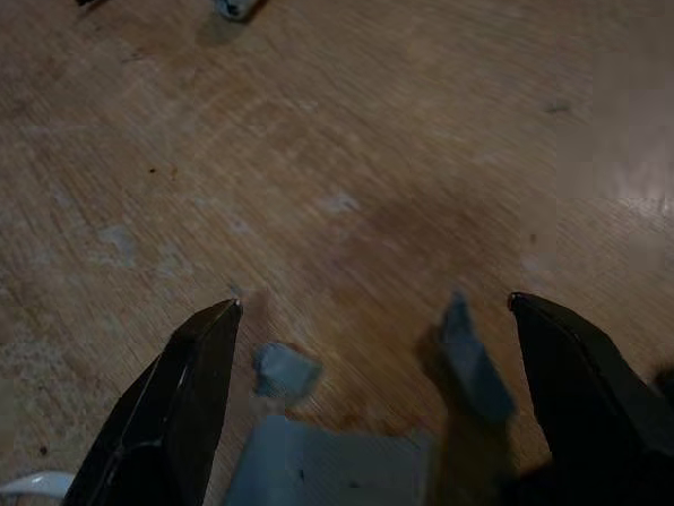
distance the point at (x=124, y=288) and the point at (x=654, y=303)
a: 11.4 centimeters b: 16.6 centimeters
b
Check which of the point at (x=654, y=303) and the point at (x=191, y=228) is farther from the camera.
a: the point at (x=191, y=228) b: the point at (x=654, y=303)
a
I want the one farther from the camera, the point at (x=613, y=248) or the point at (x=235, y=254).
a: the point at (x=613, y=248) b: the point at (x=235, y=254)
b
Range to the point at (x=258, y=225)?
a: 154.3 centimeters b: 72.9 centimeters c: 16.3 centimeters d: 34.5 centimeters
c
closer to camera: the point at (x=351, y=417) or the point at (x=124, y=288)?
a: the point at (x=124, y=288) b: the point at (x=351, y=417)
b
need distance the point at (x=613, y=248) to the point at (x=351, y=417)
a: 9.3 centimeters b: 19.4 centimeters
a
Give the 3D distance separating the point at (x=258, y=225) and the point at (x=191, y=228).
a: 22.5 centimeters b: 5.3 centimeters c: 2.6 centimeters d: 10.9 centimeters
c
